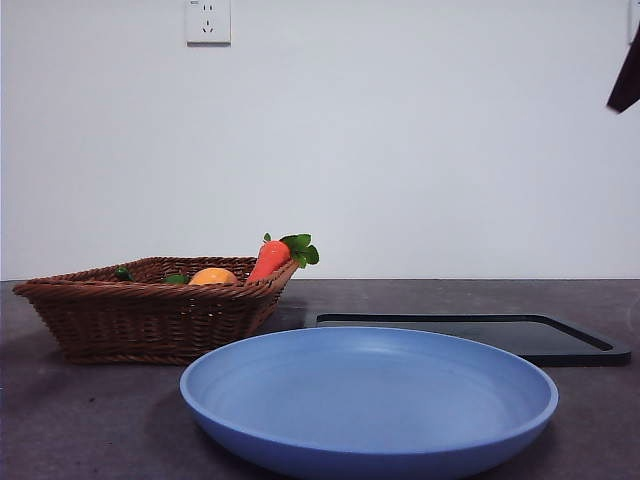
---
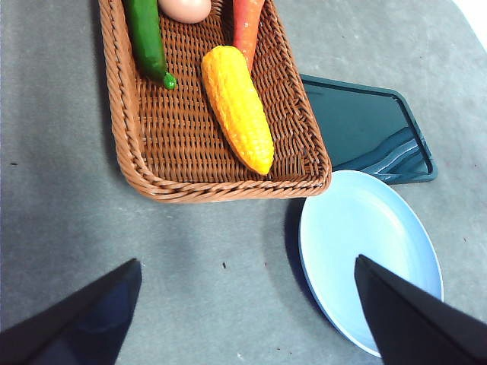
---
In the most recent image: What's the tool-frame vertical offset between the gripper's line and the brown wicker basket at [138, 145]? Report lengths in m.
up by 0.010 metres
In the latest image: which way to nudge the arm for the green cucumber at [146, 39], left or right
left
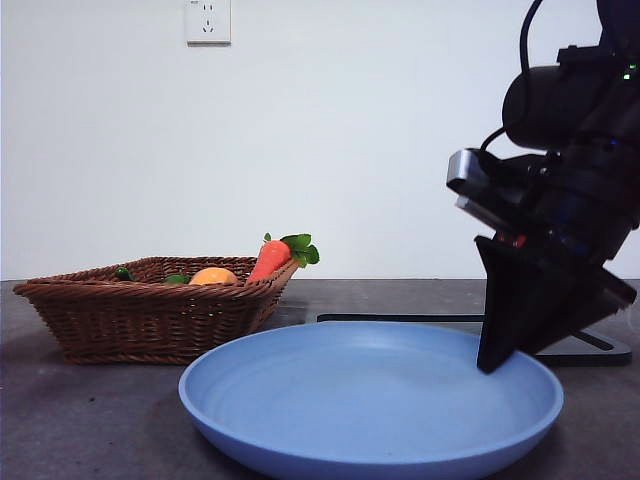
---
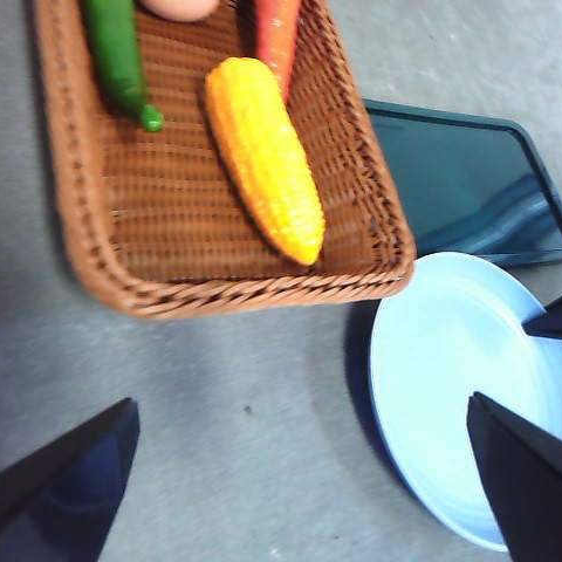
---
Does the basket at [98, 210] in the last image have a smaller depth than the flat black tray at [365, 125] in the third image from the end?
yes
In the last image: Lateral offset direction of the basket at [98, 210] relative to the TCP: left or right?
left
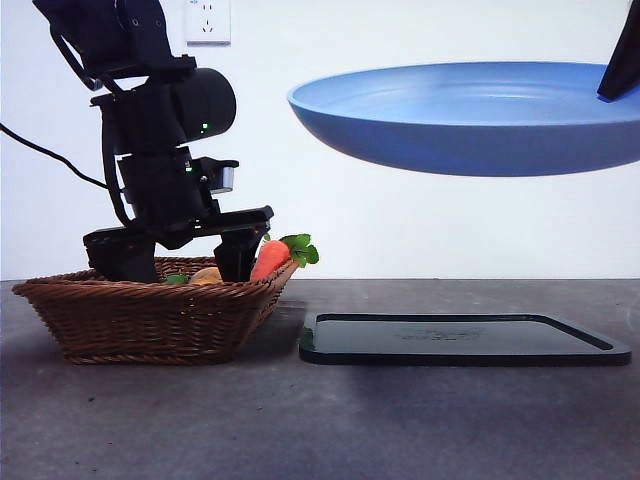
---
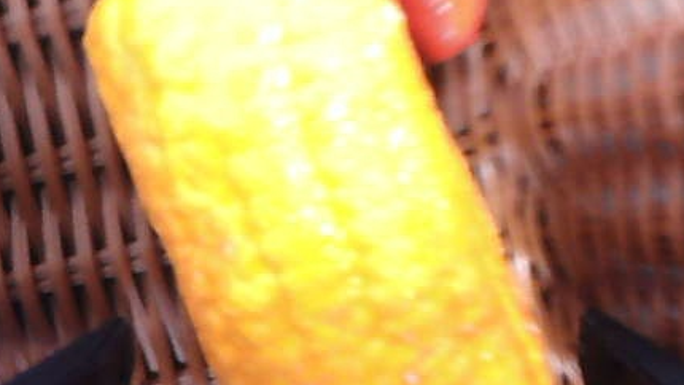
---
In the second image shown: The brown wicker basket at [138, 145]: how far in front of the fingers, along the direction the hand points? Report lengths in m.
~0.134 metres
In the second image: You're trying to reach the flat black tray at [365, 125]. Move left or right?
right
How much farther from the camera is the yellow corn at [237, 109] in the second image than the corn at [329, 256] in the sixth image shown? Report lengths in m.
0.238 metres
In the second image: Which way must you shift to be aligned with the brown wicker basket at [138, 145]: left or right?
left
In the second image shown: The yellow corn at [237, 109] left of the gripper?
yes
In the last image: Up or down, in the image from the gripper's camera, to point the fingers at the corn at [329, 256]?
up
